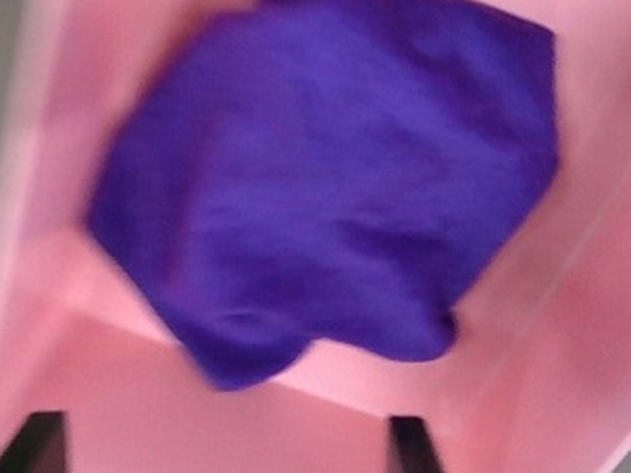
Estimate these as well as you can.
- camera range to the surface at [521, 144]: 32 centimeters.
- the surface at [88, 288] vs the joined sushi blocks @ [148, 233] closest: No joined sushi blocks in this image.
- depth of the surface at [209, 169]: 34 centimeters.
